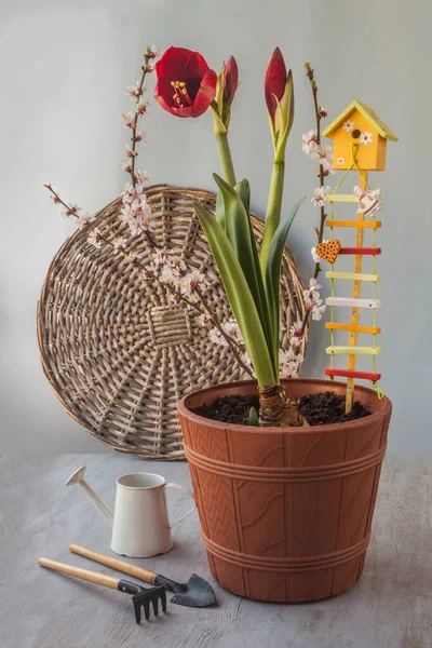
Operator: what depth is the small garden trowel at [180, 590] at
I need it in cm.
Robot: ~142 cm
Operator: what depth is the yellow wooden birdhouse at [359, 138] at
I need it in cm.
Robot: ~144 cm
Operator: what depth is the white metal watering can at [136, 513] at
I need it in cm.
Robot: ~152 cm
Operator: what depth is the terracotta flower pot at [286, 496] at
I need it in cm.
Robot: ~135 cm
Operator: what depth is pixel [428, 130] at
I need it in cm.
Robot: ~185 cm
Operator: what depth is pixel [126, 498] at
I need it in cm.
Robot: ~152 cm
